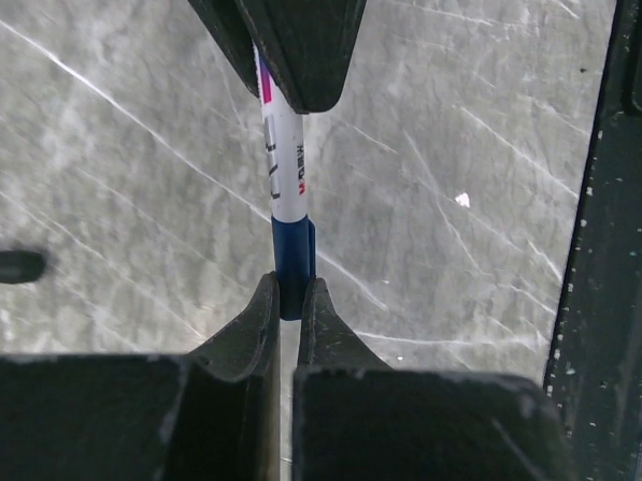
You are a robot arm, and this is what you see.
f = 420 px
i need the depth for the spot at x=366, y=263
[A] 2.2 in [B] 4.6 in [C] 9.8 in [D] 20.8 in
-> [C]
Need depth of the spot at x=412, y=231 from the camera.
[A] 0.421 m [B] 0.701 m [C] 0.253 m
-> [C]
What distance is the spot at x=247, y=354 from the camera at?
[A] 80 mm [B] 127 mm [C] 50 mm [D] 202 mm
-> [A]
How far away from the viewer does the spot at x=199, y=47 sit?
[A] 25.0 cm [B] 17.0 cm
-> [A]
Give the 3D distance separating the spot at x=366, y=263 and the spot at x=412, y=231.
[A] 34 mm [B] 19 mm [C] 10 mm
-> [A]
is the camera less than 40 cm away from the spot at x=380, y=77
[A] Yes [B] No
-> [A]
